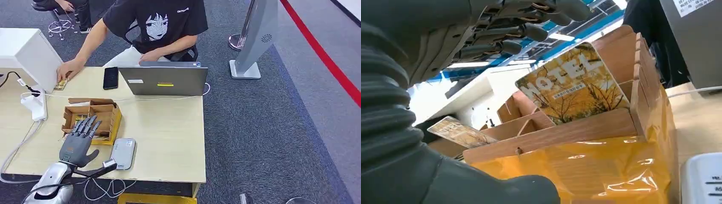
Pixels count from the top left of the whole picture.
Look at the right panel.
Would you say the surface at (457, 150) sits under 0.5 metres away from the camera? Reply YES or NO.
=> NO
